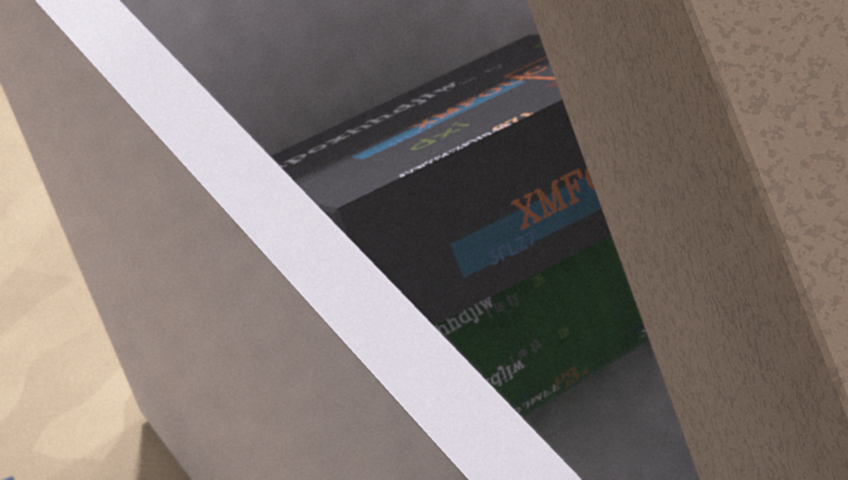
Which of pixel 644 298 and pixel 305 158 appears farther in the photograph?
pixel 305 158

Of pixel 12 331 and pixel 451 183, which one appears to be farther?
pixel 12 331

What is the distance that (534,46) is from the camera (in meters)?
0.474

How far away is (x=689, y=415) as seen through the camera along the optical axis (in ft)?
1.116

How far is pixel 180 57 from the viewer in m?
0.472

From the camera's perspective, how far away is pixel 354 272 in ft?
1.024

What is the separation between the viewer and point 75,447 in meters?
0.537

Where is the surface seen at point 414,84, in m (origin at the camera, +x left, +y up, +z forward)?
(0.002, 0.037, 0.513)

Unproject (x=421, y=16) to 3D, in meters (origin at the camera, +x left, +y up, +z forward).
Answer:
(0.001, 0.053, 0.503)

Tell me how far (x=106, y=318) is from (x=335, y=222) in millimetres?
126

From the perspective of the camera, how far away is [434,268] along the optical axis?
0.403 meters

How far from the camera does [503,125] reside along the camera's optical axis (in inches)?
16.04

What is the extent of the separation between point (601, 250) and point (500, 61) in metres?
0.049

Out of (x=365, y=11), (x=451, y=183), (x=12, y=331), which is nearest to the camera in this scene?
(x=451, y=183)

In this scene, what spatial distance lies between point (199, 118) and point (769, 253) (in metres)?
0.113

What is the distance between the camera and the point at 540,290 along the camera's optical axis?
477 mm

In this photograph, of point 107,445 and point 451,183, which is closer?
point 451,183

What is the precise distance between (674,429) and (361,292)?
0.667 ft

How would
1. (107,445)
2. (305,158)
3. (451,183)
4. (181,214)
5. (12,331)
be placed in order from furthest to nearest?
(12,331) > (107,445) > (305,158) > (451,183) > (181,214)

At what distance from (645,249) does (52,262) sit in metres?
0.285

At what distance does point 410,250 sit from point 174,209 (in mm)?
55

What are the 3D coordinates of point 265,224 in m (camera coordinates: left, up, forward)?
(0.024, 0.002, 0.323)

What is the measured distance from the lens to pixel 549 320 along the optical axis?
0.477 m
